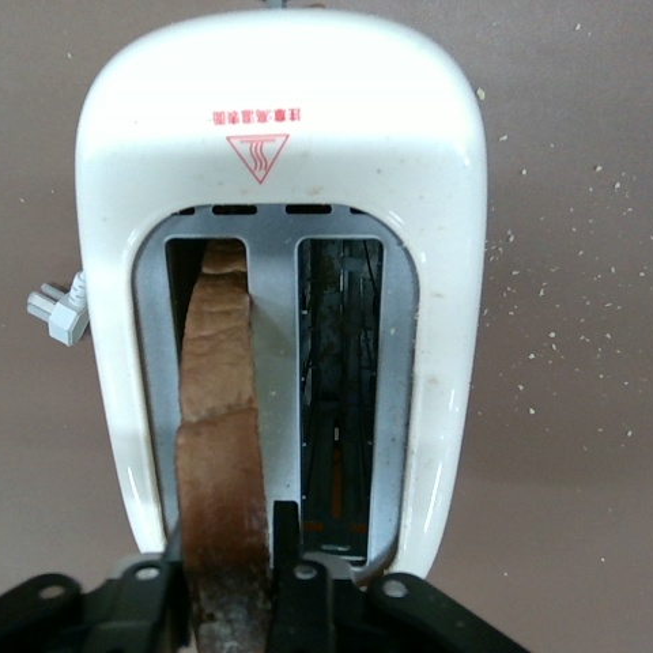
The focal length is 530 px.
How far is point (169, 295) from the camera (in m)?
0.170
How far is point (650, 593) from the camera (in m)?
0.388
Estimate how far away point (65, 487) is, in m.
0.419
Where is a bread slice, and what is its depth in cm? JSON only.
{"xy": [222, 449], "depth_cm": 11.7}
